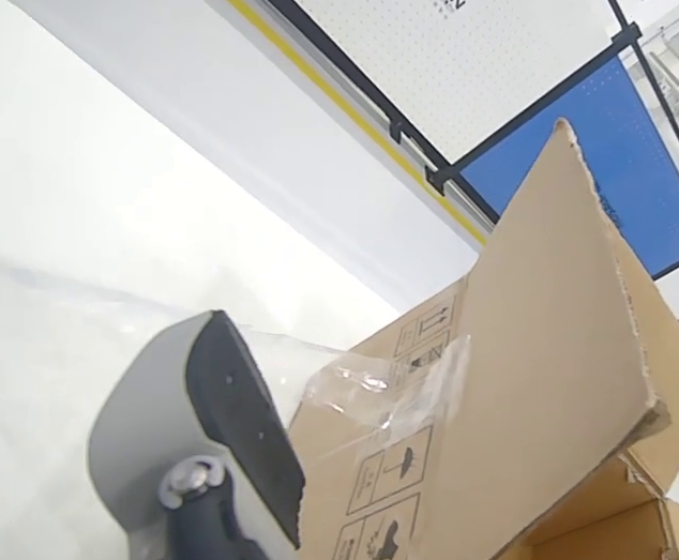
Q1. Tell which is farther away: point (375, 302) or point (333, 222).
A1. point (333, 222)

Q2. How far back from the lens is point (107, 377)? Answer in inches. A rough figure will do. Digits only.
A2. 13

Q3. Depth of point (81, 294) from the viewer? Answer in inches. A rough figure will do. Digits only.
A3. 13

